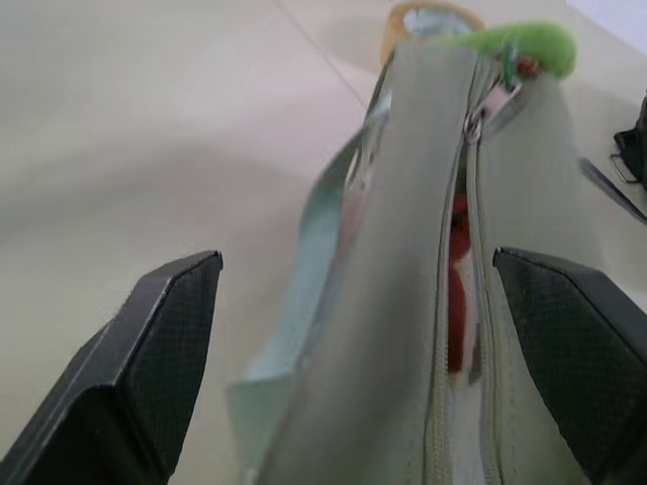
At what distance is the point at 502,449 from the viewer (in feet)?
0.32

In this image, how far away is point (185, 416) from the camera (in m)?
0.07

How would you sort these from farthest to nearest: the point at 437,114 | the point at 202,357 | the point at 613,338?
the point at 437,114 > the point at 202,357 > the point at 613,338

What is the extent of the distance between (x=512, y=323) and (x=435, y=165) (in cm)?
5.3

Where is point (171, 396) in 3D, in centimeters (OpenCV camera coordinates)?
(-2.6, 2.7, 6.9)

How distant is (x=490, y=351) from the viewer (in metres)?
0.10

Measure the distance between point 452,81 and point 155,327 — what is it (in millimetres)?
129

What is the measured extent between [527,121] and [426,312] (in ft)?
0.29

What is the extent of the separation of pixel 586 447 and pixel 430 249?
5.6cm

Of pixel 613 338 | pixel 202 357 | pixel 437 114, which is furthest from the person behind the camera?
pixel 437 114

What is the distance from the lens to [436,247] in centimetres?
11.1

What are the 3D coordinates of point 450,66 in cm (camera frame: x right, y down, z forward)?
(4.8, -6.4, 14.4)

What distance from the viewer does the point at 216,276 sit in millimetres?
101

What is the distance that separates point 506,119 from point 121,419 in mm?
144

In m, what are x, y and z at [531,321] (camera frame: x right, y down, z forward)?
(0.046, 0.017, 0.085)

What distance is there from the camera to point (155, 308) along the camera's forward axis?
0.220 ft

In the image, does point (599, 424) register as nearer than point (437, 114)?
Yes

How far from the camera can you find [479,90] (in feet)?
0.47

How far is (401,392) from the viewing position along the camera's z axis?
0.299 ft

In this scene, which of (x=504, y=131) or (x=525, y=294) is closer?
(x=525, y=294)

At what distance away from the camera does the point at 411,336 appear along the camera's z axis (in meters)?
0.10

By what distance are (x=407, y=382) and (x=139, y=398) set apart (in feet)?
0.19

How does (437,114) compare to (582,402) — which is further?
(437,114)
